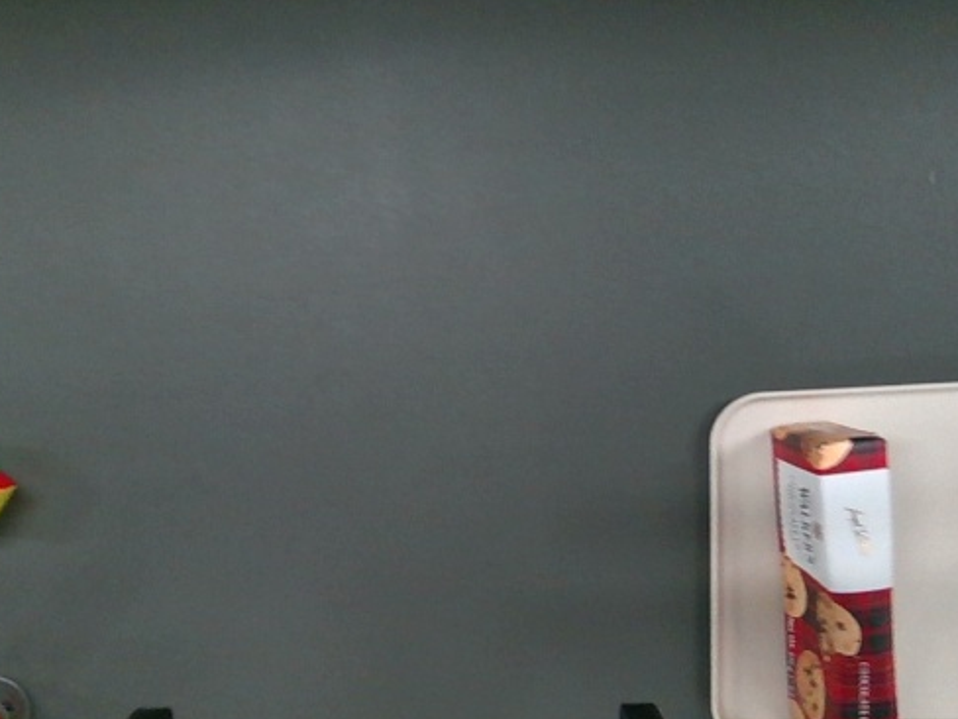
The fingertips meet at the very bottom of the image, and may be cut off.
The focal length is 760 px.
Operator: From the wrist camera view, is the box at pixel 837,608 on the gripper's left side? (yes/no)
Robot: no
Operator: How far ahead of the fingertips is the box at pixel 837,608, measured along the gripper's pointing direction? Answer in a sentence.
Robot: Along the gripper's pointing direction, the box at pixel 837,608 lies ahead of the fingertips by 11.1 in.
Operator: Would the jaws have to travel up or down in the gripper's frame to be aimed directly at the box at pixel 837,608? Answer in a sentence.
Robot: In the tool frame, the vertical direction toward the box at pixel 837,608 is down.
